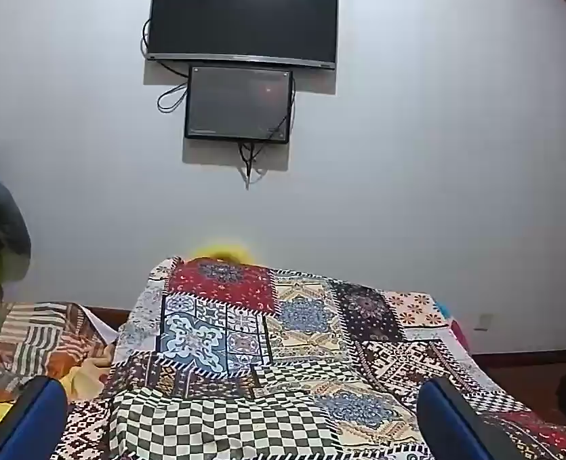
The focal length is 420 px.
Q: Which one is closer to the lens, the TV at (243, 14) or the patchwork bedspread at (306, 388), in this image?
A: patchwork bedspread
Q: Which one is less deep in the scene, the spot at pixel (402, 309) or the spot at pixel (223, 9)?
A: spot at pixel (402, 309)
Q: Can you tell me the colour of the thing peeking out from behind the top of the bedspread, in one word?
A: Yellow
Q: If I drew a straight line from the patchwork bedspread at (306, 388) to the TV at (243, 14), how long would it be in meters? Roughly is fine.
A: 1.4
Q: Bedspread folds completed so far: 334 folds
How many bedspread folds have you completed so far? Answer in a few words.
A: 334 folds
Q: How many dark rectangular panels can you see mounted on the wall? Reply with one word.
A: Two
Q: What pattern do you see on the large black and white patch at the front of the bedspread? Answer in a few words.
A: A checkerboard pattern
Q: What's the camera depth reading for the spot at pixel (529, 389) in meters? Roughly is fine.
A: 1.7
